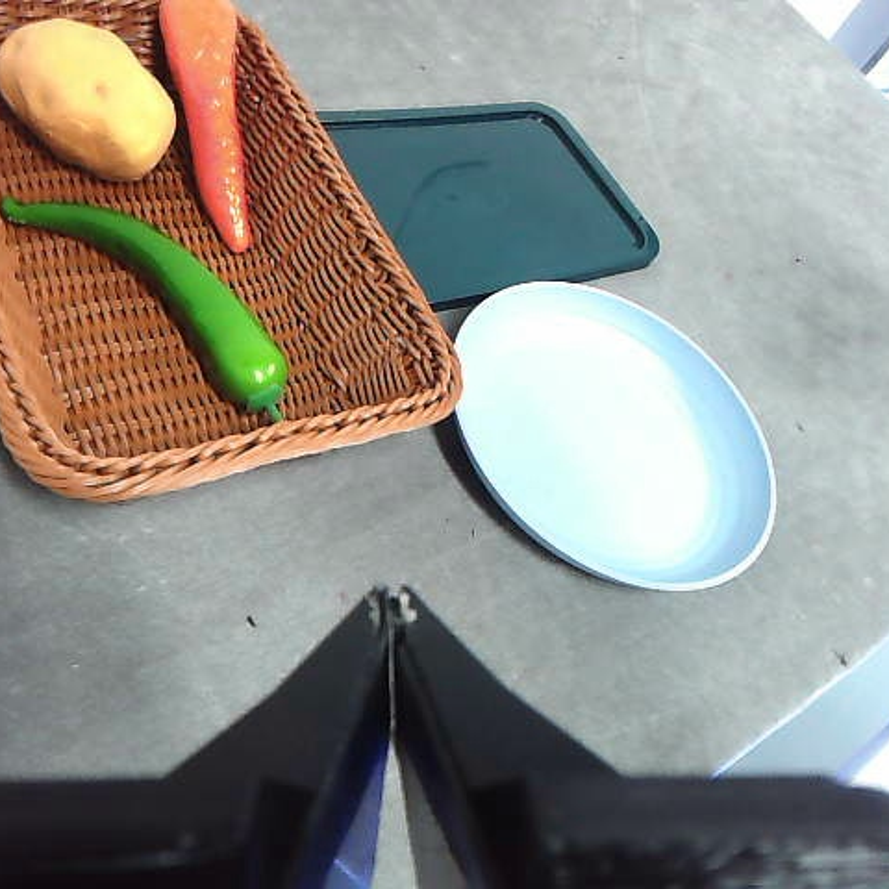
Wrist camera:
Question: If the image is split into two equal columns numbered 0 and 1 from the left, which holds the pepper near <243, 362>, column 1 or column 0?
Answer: Column 0.

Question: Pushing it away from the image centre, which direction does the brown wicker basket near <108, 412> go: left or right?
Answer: Left.

